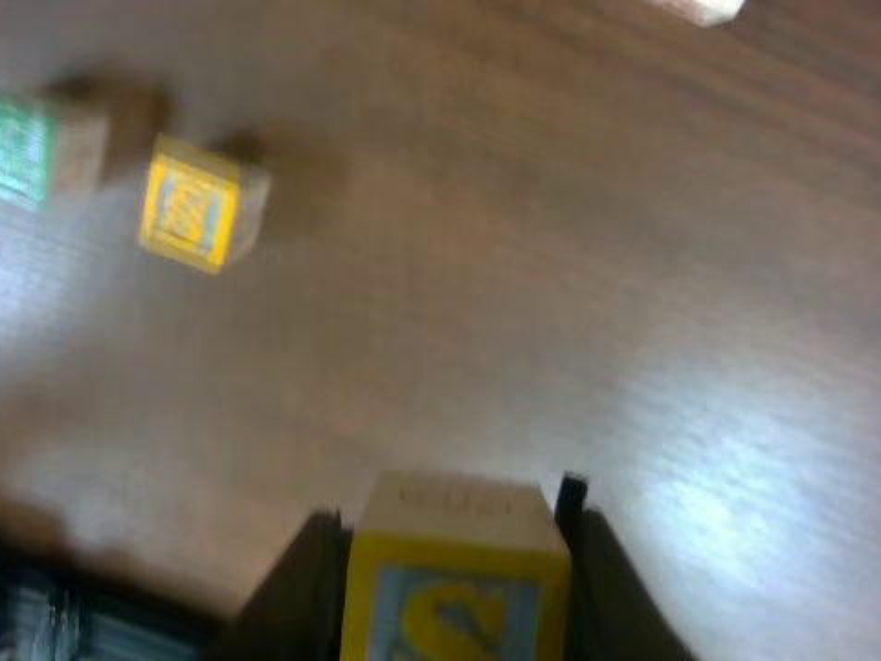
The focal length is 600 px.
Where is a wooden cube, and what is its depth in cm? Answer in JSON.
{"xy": [457, 571], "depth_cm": 7.7}
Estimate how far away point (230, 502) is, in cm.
30.2
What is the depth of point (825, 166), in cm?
20.9
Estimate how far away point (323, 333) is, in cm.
25.8
